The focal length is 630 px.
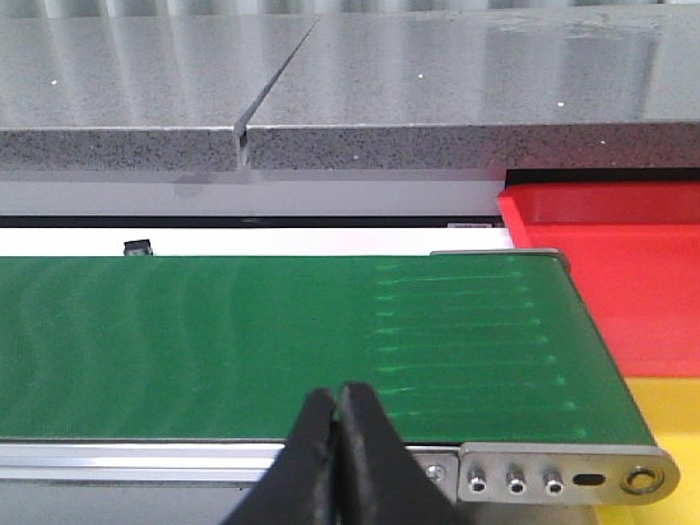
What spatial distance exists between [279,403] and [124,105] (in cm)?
40.9

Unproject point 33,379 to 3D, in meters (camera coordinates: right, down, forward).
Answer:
(-0.143, 0.053, 0.283)

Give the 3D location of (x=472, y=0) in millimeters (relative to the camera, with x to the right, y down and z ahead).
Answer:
(199, -427, 1037)

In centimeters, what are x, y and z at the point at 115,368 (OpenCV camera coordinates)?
(-10.8, 4.9, 28.8)

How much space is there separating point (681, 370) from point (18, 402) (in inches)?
12.68

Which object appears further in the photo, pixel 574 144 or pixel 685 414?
pixel 574 144

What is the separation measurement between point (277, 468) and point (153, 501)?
0.205m

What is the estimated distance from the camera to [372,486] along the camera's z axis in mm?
80

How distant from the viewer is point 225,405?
0.870 feet

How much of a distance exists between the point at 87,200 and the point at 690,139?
19.96 inches

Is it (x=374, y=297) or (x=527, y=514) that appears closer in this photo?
(x=527, y=514)

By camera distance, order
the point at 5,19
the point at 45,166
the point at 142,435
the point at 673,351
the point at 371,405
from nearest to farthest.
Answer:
the point at 371,405 → the point at 142,435 → the point at 673,351 → the point at 45,166 → the point at 5,19

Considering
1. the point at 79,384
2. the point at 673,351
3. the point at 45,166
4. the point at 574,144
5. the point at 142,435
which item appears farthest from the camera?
the point at 45,166

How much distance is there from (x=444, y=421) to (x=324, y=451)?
17.4 cm

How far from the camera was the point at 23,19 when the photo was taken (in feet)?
3.419

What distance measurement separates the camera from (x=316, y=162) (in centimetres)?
52.1

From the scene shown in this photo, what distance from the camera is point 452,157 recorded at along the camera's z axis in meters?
0.513

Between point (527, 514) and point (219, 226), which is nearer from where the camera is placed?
point (527, 514)

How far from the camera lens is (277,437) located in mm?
249

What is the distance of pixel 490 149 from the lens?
0.508 metres

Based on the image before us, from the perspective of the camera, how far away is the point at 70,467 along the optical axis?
25.3 centimetres

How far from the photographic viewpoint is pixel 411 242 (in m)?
0.535

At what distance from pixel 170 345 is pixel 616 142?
378mm
